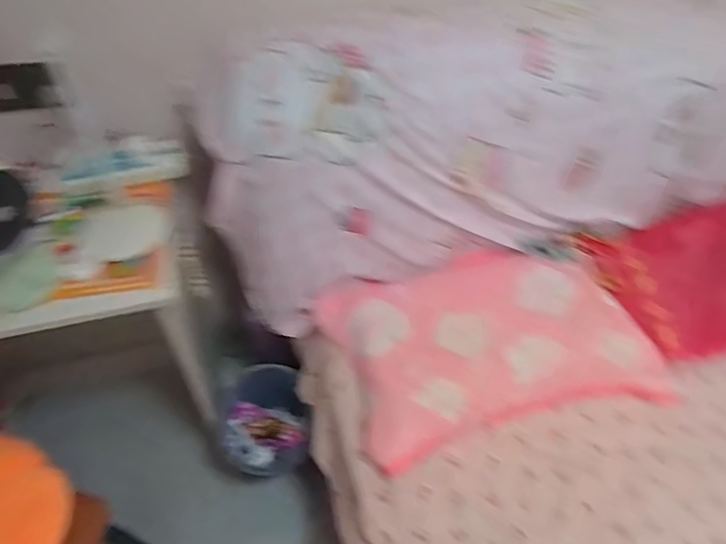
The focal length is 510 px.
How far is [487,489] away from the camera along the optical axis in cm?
93.4

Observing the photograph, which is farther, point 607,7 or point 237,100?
point 607,7

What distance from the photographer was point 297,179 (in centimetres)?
98.9

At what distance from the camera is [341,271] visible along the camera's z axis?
3.819ft

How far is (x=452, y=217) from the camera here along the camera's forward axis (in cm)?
114.6

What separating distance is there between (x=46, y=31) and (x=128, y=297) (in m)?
0.421

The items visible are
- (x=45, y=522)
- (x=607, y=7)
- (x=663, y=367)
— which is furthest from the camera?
(x=663, y=367)

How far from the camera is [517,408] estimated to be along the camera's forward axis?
3.312ft

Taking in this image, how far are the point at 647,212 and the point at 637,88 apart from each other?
1.044 ft

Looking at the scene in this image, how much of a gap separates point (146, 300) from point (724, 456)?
1139 mm

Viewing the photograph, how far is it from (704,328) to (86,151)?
1.376m

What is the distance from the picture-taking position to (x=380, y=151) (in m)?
1.001

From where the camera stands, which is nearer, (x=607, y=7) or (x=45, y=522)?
(x=45, y=522)

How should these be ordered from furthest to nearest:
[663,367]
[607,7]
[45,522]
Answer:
[663,367], [607,7], [45,522]

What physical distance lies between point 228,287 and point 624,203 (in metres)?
1.060

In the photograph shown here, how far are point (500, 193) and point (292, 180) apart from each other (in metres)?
0.472

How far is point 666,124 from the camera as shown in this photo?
1.156 metres

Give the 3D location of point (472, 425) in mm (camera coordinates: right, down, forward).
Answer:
(214, 297, 988)

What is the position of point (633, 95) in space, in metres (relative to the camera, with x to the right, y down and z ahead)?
(0.597, -0.389, 1.109)

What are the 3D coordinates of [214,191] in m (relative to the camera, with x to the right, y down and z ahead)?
(-0.282, -0.154, 0.977)

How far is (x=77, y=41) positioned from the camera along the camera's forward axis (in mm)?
820

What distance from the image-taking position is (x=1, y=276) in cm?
82.7
